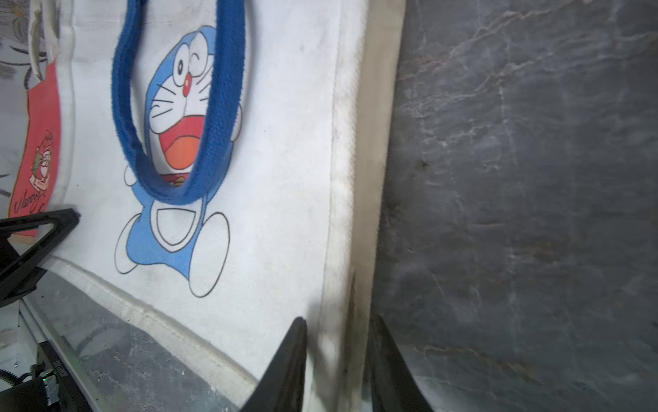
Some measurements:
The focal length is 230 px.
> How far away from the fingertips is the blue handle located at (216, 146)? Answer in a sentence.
The blue handle located at (216, 146) lies roughly 3.8 inches from the fingertips.
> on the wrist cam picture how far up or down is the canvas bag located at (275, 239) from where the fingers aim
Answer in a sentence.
The up/down offset of the canvas bag located at (275, 239) from the tool axis, in the gripper frame, is 0.9 inches up.
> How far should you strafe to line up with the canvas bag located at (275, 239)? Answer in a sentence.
In the left-right direction, the canvas bag located at (275, 239) is displaced from the claw by 1.2 inches to the left.
